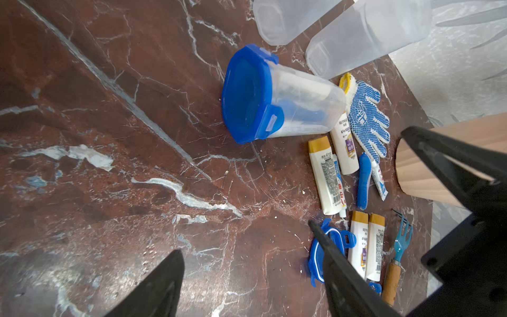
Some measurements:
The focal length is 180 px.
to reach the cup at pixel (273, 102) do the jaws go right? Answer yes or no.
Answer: yes
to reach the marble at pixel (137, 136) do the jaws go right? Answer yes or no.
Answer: no
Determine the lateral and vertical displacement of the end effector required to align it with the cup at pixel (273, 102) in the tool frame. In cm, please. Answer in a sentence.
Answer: In the end effector's frame, pointing the fingers straight at the cup at pixel (273, 102) calls for a shift of 2.0 cm right and 5.8 cm up.
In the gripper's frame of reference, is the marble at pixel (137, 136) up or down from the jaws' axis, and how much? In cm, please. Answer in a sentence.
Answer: In the gripper's own frame, the vertical correction needed to align with the marble at pixel (137, 136) is 2.7 cm up.
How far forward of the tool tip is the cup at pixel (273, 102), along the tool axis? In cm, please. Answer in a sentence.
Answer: The forward offset of the cup at pixel (273, 102) from the gripper's fingertips along the gripper's pointing direction is 10.1 cm.
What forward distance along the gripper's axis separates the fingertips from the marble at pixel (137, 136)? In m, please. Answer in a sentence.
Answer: Projected onto the approach axis, the distance from the fingertips to the marble at pixel (137, 136) comes to 0.101 m.
